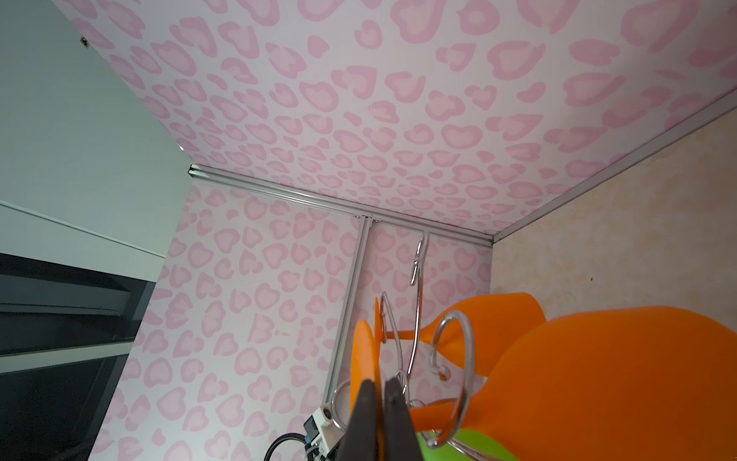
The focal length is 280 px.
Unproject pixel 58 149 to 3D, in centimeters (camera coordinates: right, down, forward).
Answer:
(-160.7, -39.4, 153.1)

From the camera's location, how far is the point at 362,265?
2.849 ft

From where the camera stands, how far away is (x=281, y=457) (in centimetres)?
72.9

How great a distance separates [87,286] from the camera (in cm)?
233.3

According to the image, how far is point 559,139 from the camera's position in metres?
0.46

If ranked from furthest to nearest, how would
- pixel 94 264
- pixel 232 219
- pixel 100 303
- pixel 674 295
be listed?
pixel 100 303 → pixel 94 264 → pixel 232 219 → pixel 674 295

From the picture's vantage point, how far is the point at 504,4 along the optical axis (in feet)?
1.02

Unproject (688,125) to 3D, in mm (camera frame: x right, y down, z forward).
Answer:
(421, -129, 361)

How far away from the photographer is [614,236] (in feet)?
1.38

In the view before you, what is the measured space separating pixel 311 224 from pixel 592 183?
27.67 inches

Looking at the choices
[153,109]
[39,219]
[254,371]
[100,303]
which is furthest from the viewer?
[100,303]

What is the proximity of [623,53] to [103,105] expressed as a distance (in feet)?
7.70

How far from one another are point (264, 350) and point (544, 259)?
0.73 metres

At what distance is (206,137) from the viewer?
0.74 m

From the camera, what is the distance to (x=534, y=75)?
0.37 metres

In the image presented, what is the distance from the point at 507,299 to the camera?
0.985ft

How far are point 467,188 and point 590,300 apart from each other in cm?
32.2

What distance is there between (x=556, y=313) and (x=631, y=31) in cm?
40.7

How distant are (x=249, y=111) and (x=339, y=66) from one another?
25.9 cm

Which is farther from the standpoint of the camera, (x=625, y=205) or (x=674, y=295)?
(x=625, y=205)

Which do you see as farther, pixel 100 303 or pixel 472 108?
pixel 100 303

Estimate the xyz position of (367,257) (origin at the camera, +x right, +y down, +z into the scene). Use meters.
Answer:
(-0.001, 0.078, 0.876)

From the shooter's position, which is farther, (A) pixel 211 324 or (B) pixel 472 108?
(A) pixel 211 324
